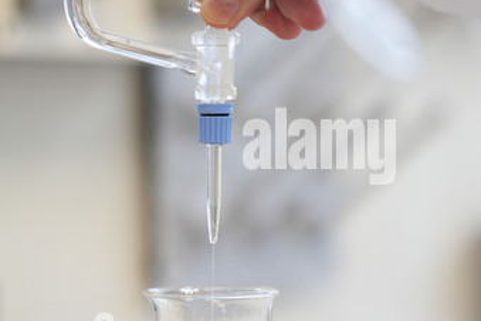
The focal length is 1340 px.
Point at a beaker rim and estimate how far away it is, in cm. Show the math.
Pixel: (212, 293)
Opposite edges: (144, 293), (278, 293)
Span in the image = 278 - 144 = 134 px
True span ~ 7.2 cm
Depth = focal length * true span / span in the image = 1340 * 7.2 / 134 = 72.0 cm
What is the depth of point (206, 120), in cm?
78.3
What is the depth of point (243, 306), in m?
0.71
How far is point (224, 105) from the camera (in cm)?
78.7
